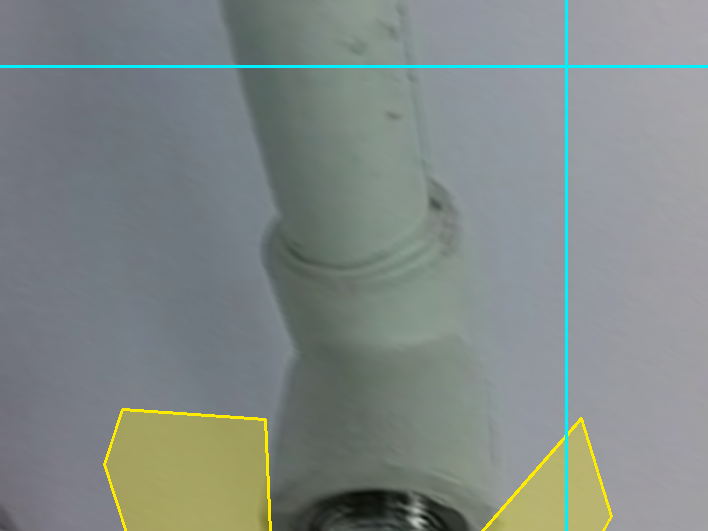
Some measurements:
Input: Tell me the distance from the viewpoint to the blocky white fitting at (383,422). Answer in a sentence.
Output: The blocky white fitting at (383,422) lies at roughly 0.108 m from the camera.
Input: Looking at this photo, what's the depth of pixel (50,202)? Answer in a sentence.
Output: Pixel (50,202) lies at roughly 0.524 m from the camera.
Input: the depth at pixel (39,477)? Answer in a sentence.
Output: The distance between the lens and pixel (39,477) is 0.592 m.
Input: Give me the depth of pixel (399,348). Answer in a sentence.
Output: The depth of pixel (399,348) is 0.118 m.
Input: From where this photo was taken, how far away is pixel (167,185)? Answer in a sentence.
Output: The scene depth at pixel (167,185) is 0.517 m.
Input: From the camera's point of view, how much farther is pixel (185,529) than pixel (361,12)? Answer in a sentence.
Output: The distance from the camera to pixel (185,529) exceeds that to pixel (361,12) by 0.508 m.
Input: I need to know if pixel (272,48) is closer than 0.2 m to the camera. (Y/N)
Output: Y
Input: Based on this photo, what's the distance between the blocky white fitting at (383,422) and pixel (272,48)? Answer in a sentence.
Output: A straight line from the blocky white fitting at (383,422) to pixel (272,48) would be 0.053 m long.
